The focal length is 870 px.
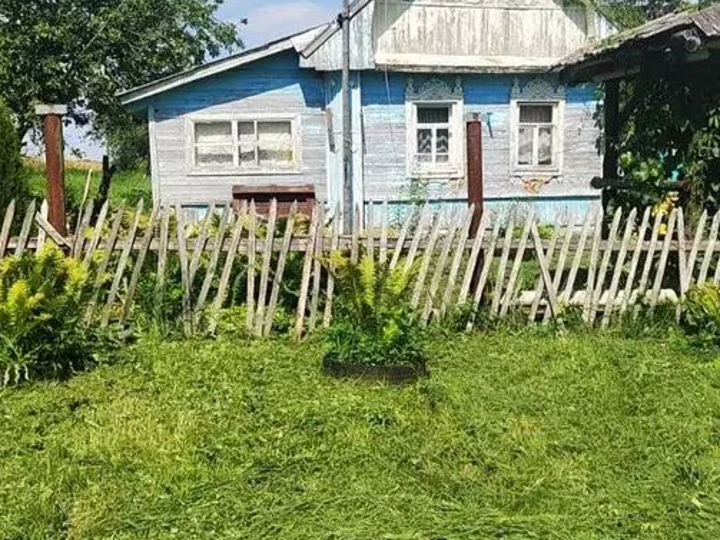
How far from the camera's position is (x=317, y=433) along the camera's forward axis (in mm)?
5216

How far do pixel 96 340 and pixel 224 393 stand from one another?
5.03 feet

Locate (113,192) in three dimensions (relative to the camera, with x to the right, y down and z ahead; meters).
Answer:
(-7.30, -2.38, 26.93)

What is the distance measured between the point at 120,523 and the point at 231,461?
2.48ft

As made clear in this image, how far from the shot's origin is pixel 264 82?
51.1 ft

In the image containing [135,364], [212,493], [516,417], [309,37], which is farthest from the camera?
[309,37]

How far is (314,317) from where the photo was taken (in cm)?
762

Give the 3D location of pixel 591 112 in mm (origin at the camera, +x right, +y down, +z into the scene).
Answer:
(4450, -3019, 16151)

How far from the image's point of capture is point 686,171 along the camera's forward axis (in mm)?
8429

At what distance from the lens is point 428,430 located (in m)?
5.27

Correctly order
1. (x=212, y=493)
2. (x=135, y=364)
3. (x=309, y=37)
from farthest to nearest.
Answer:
(x=309, y=37)
(x=135, y=364)
(x=212, y=493)

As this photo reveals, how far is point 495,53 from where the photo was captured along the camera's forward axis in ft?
52.3

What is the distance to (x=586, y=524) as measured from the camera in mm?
4045

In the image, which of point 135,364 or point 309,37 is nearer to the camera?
point 135,364

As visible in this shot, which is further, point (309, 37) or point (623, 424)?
point (309, 37)

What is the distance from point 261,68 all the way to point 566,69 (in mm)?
7084

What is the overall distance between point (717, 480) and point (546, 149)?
492 inches

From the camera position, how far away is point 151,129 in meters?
15.6

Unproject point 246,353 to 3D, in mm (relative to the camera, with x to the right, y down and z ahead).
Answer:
(-874, 642, 7102)

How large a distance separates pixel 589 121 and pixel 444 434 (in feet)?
40.2

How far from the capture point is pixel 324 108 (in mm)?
15767

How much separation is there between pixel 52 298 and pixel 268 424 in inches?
80.3

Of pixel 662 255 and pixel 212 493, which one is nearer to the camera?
pixel 212 493
